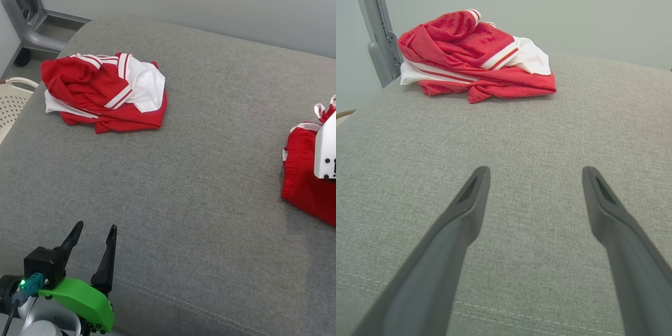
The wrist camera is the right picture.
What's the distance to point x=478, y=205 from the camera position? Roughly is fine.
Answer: Roughly 9 cm from the viewpoint.
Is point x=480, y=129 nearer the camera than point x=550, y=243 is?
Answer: no
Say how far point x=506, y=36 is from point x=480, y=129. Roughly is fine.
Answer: It's about 13 cm.
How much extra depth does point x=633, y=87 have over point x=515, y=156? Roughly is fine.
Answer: By about 10 cm.
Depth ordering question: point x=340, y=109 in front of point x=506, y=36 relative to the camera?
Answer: no
